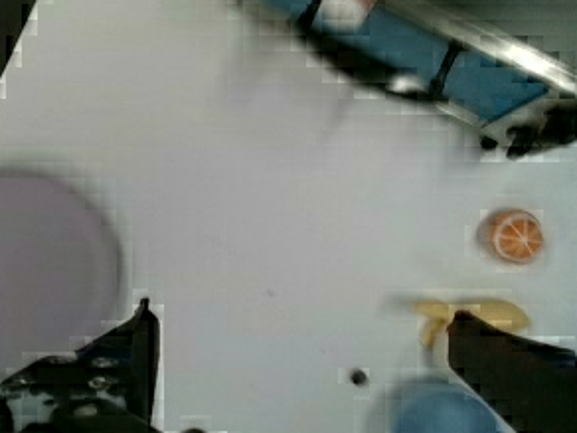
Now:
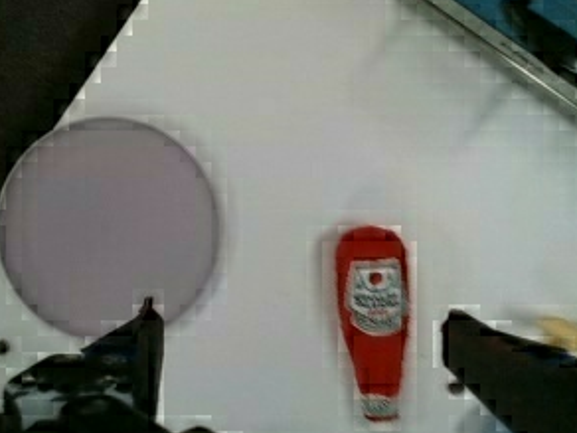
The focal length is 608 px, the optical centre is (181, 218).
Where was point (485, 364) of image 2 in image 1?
on the gripper
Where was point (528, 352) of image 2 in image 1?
on the gripper
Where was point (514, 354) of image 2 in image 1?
on the gripper
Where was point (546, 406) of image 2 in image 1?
on the gripper
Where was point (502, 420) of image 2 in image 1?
on the gripper
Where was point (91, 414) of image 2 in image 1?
on the gripper
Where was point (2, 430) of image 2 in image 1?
on the gripper
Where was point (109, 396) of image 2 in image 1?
on the gripper
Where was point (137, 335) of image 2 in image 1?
on the gripper
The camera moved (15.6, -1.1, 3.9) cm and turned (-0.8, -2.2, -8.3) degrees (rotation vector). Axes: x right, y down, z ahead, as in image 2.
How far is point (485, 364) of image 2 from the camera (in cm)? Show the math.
Match in image 1: it moves with the camera, so can't triangulate
Depth by eye ≈ 15.0 cm
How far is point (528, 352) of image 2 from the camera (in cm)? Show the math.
Match in image 1: it moves with the camera, so can't triangulate
Depth by eye ≈ 13.4 cm
